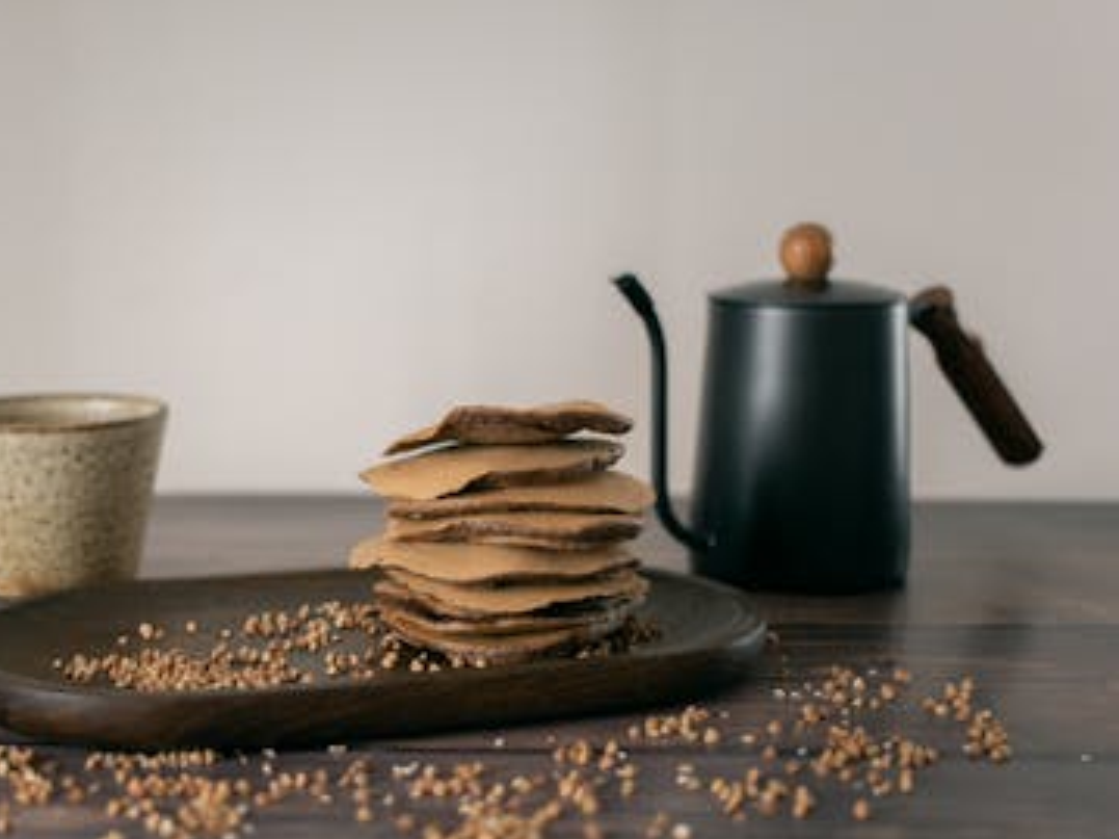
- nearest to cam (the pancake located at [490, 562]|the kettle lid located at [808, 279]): The pancake.
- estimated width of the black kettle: 0.174 metres.
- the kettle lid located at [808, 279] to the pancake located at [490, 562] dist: 0.223 metres.
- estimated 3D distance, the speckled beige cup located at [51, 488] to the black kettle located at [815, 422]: 0.294 metres.
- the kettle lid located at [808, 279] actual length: 0.073 metres.
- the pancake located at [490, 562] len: 0.096 metres.
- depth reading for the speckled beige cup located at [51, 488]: 1.068 metres.
